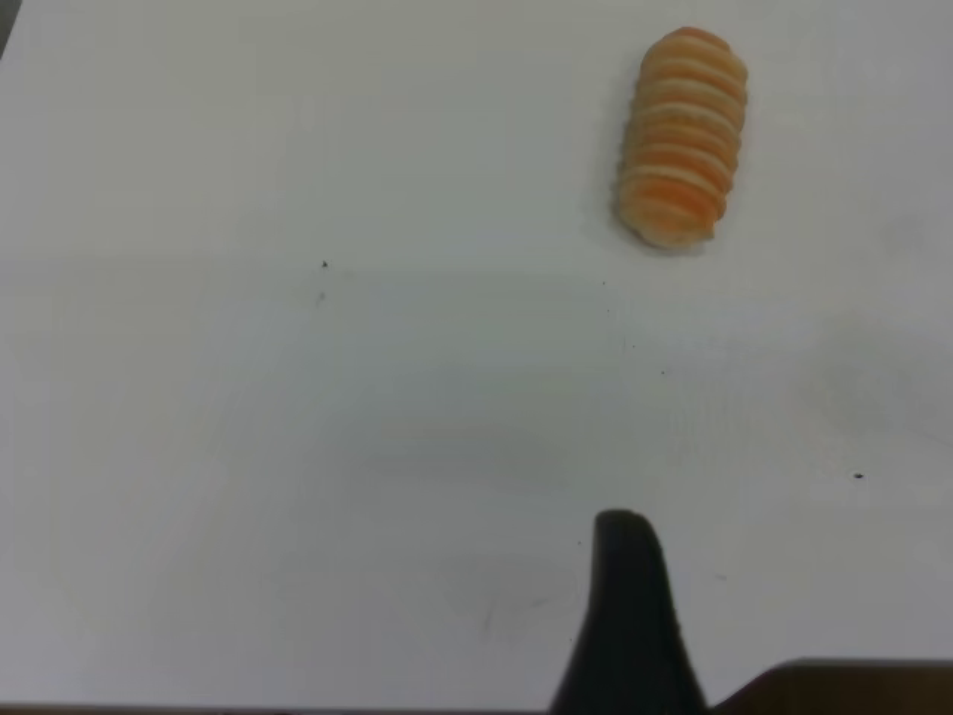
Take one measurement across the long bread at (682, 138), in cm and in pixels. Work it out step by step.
Actual size ≈ 6.4 cm
Edge pixels: (625, 129), (738, 148)
Apparent size = √((738 − 625)² + (148 − 129)²) = 115 px
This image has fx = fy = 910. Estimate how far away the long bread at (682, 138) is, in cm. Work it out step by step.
Depth = focal length × actual size ÷ apparent size = 910 × 6.4 ÷ 115 = 50.6 cm
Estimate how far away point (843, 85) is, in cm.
57.0
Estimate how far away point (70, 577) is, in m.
0.42
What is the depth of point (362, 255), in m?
0.50
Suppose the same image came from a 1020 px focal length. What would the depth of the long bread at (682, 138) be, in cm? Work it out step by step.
Depth = focal length × actual size ÷ apparent size = 1020 × 6.4 ÷ 115 = 56.8 cm
